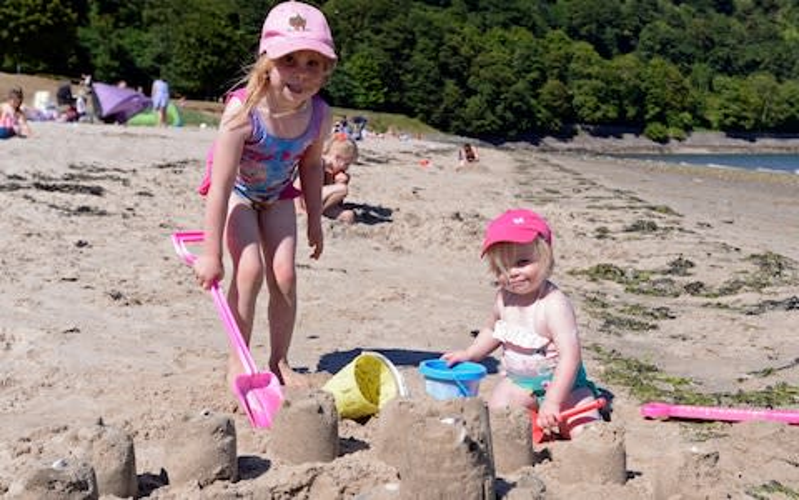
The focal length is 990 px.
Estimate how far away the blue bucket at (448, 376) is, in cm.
386.5
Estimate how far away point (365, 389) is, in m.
3.957
